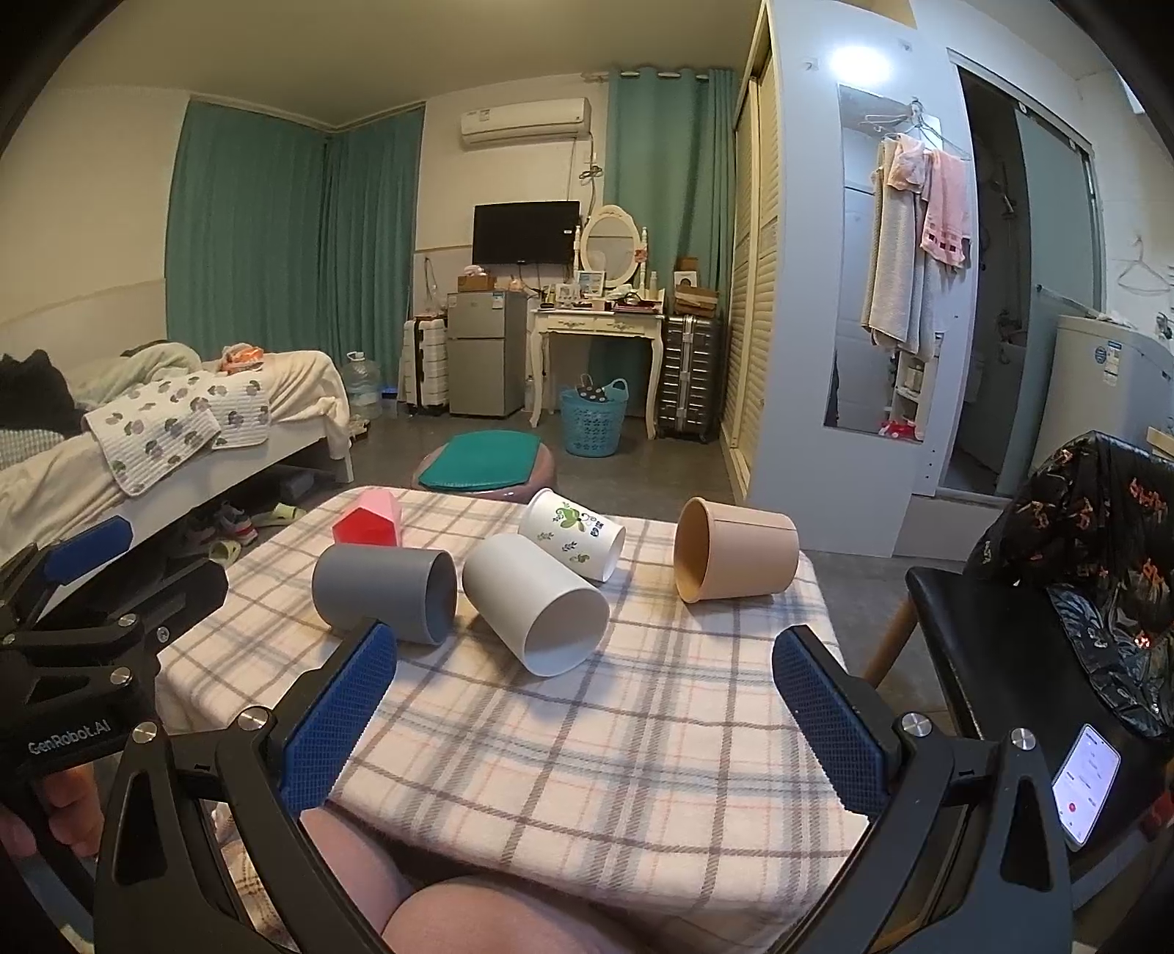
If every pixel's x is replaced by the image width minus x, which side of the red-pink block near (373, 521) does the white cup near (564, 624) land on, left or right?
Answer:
left
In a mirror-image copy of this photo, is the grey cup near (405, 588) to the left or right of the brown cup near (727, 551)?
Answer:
right
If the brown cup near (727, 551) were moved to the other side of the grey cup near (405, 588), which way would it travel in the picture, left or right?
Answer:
left
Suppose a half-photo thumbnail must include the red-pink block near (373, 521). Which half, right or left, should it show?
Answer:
left
